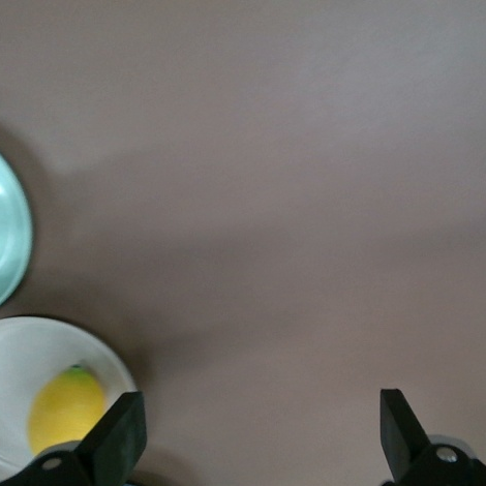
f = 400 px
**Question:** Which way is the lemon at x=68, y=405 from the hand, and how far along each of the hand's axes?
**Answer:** 182 mm to the left, 97 mm down and 174 mm forward

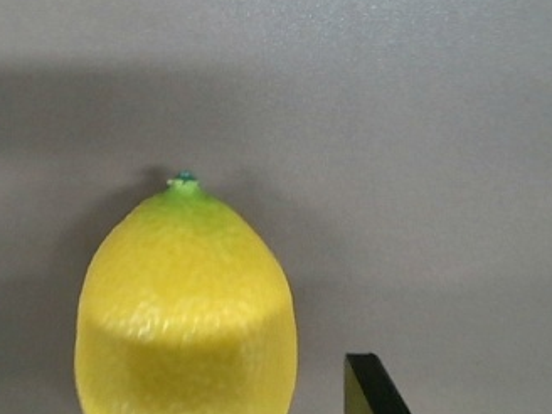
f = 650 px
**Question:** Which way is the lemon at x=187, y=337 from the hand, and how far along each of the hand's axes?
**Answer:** 8 mm to the right, 12 mm up and 10 mm back

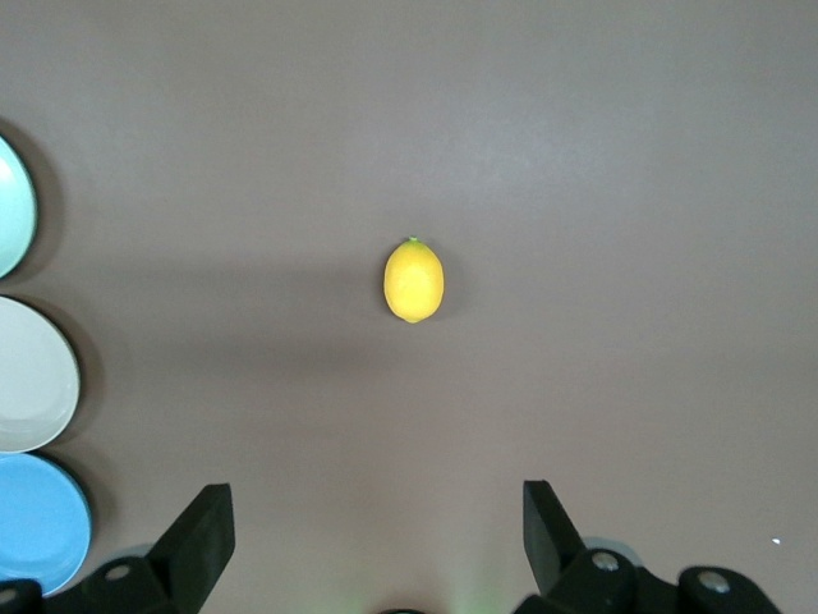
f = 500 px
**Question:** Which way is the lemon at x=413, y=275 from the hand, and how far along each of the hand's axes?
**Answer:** 15 mm to the right, 54 mm up and 340 mm forward

